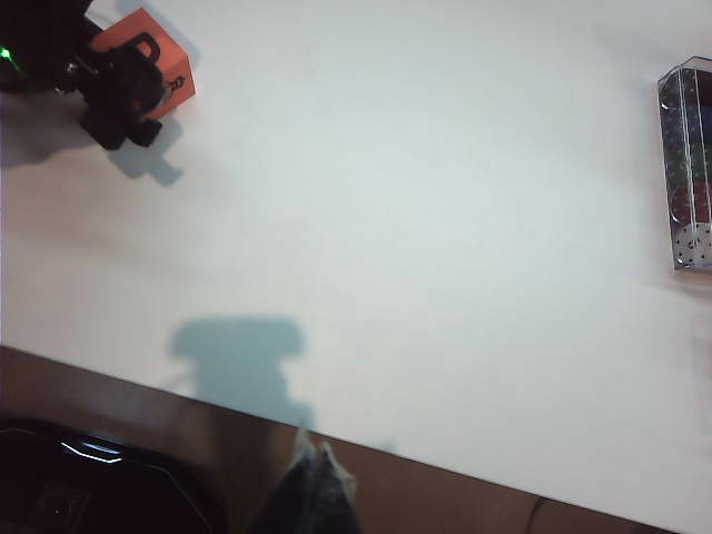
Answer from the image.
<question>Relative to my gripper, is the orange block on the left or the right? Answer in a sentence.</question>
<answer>That's left.</answer>
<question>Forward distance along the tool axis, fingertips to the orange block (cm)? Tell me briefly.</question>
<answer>About 32.5cm, forward only.</answer>
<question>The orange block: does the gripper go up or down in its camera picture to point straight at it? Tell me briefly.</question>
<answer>Needs to go up.</answer>
